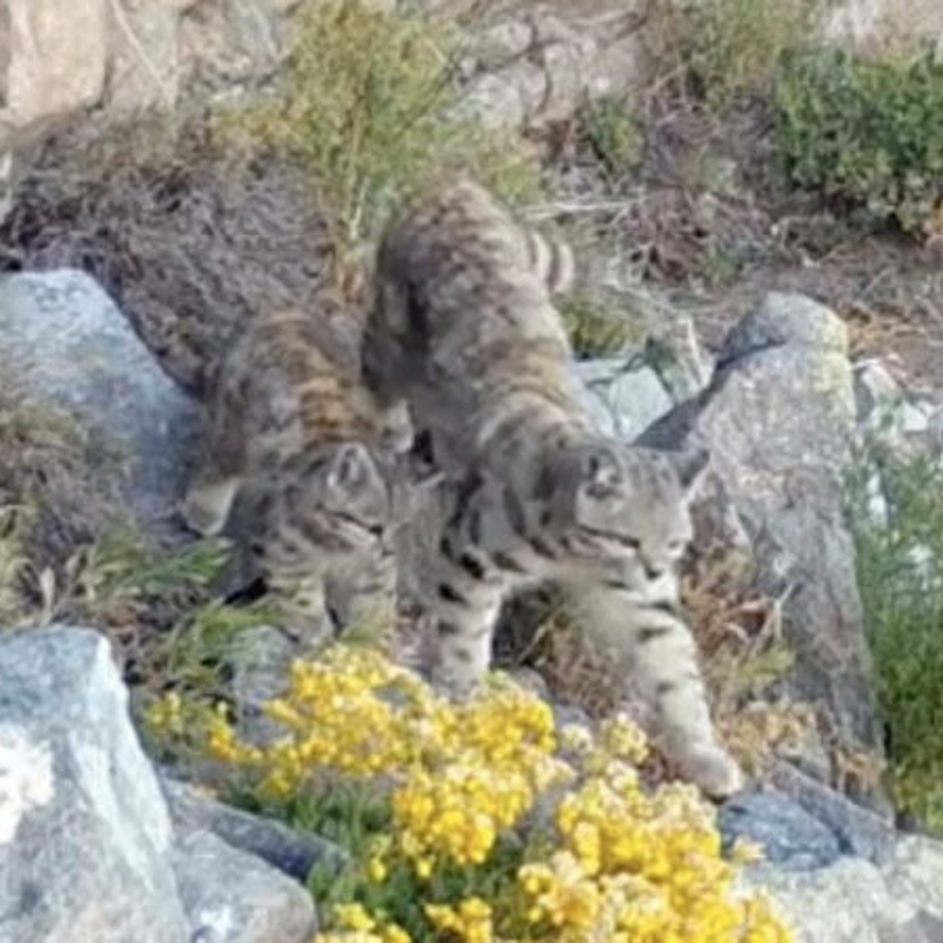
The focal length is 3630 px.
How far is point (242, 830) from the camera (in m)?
6.055
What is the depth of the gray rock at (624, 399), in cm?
954.7
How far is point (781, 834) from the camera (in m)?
6.965
